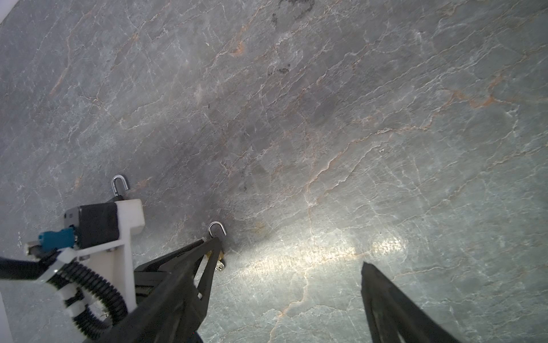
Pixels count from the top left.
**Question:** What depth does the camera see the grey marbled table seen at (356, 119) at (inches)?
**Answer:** 8.0 inches, roughly.

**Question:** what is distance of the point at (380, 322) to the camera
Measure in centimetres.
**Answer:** Its depth is about 7.8 centimetres.

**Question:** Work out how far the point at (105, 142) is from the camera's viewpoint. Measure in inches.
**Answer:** The point at (105, 142) sits about 12.9 inches away.

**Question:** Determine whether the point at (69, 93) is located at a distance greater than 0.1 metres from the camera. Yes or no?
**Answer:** Yes

